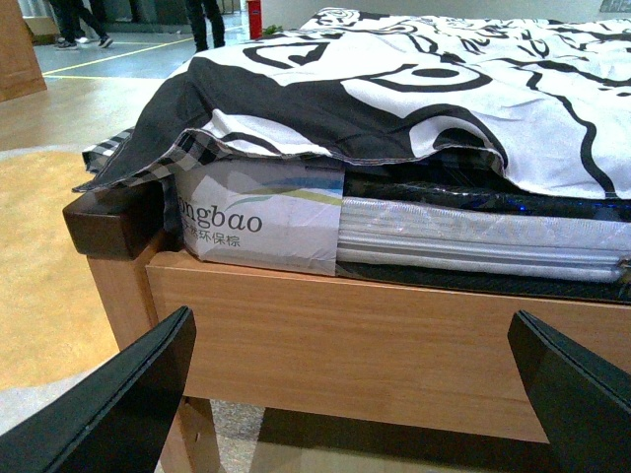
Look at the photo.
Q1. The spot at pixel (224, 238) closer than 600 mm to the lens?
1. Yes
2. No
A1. 1. Yes

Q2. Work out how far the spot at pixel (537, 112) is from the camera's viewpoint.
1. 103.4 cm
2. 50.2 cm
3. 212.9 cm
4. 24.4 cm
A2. 4. 24.4 cm

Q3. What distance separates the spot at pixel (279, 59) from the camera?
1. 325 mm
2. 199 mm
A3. 1. 325 mm

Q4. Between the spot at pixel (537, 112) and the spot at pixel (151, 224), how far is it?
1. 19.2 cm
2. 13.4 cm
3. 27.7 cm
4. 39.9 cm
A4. 3. 27.7 cm

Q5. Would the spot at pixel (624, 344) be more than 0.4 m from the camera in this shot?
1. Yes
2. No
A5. 2. No

